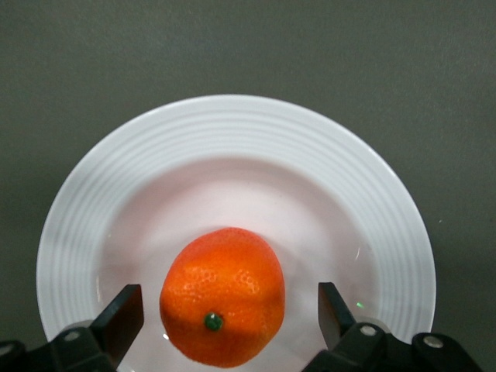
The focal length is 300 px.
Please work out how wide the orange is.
Approximately 67 millimeters.
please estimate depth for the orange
Roughly 133 millimeters.
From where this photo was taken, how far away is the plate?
Roughly 166 millimeters.
